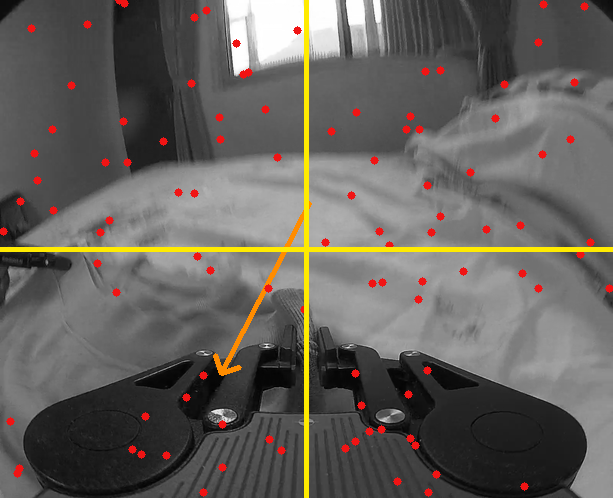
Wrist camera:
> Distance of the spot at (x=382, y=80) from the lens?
I'd estimate 1199 mm.
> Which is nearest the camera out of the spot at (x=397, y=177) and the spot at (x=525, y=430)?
The spot at (x=525, y=430) is closest.
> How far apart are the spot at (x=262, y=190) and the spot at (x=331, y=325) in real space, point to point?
Roughly 398 mm.
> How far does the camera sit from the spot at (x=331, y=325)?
It's roughly 204 mm from the lens.
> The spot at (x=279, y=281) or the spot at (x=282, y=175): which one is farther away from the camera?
the spot at (x=282, y=175)
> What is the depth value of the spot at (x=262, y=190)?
Approximately 539 mm.
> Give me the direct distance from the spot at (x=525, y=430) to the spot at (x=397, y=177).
Somewhere around 552 mm.
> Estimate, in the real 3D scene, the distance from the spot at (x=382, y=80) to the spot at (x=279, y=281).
About 1405 mm, straight-line.
